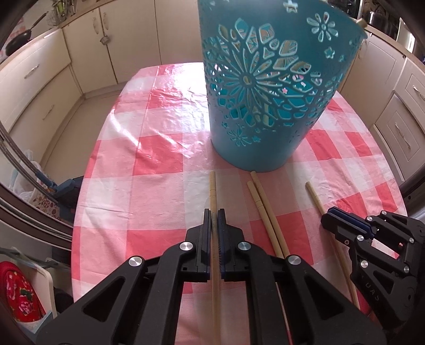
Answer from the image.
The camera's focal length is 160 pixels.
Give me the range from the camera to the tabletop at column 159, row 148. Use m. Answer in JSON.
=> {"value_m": 0.178}
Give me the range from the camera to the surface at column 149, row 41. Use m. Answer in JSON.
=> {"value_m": 0.725}
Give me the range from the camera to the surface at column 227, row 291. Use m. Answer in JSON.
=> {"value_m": 0.105}
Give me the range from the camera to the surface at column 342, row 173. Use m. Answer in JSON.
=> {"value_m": 0.167}
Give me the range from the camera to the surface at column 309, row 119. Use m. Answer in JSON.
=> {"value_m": 0.100}
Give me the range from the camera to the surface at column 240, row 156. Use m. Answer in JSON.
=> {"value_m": 0.151}
